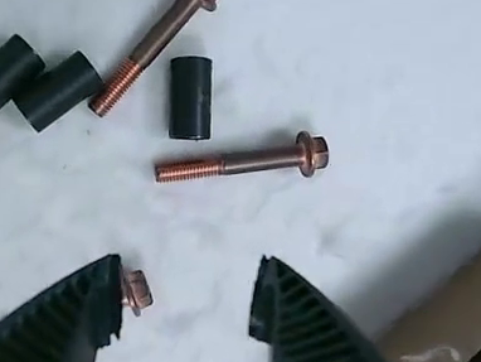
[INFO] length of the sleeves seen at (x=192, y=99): 0.034 m
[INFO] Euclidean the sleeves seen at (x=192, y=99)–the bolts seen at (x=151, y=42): 0.029 m
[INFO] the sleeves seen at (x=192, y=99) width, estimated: 0.017 m
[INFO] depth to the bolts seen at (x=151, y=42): 0.232 m
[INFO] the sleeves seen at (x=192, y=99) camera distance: 0.230 m
